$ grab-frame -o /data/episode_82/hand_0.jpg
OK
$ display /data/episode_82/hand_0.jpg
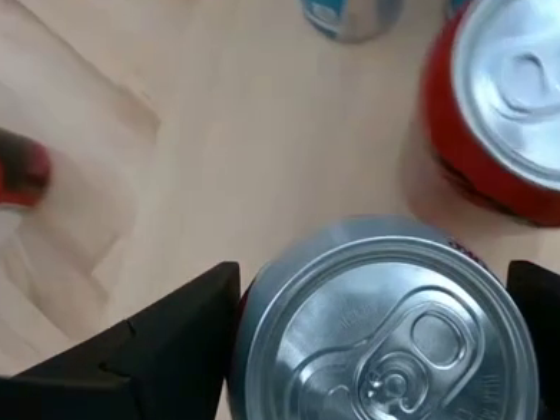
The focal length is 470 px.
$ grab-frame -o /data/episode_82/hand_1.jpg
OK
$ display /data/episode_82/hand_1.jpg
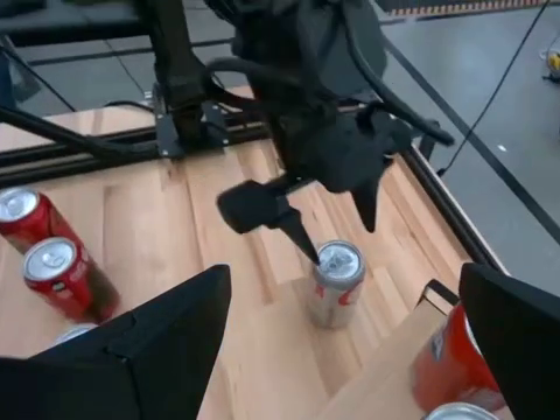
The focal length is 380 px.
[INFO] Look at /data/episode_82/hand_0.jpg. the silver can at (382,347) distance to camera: 83 mm
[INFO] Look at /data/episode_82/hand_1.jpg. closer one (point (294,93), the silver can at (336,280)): point (294,93)
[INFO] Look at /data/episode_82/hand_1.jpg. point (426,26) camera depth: 2950 mm
